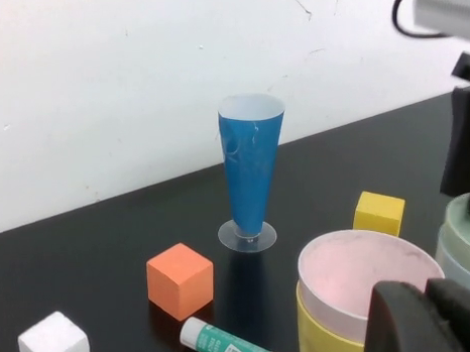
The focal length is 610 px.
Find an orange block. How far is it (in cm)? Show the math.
Position in the image: (179, 273)
Edge pixels: (151, 300), (208, 260)
Size in the image = √((208 − 151)² + (300 − 260)²) = 70 px
Physical size ≈ 5.6 cm
Depth = focal length × physical size ÷ size in the image = 610 × 5.6 ÷ 70 = 48.8 cm
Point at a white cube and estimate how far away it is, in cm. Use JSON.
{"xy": [53, 347], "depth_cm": 40.6}
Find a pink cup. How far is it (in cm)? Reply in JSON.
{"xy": [340, 264], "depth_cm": 36.9}
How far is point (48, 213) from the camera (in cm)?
61.5
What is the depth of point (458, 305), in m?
0.101
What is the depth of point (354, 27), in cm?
73.9
